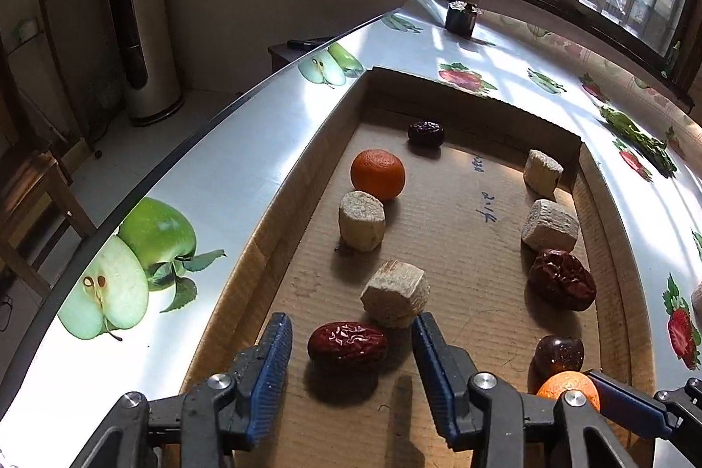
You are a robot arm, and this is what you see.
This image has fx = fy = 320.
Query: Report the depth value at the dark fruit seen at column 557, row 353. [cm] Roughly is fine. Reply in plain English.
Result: The camera is separated from the dark fruit seen at column 557, row 353 by 12 cm.
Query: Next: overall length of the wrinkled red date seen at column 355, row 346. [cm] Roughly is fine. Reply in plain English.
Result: End to end, the wrinkled red date seen at column 355, row 346 spans about 3 cm.
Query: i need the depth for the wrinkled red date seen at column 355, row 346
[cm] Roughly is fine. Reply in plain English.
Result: The camera is separated from the wrinkled red date seen at column 355, row 346 by 12 cm.
